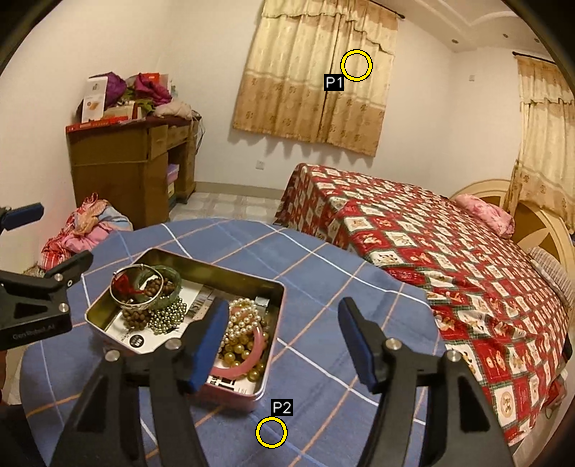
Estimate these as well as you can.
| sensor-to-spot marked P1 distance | 154 centimeters |
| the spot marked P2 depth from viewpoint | 15 centimeters |
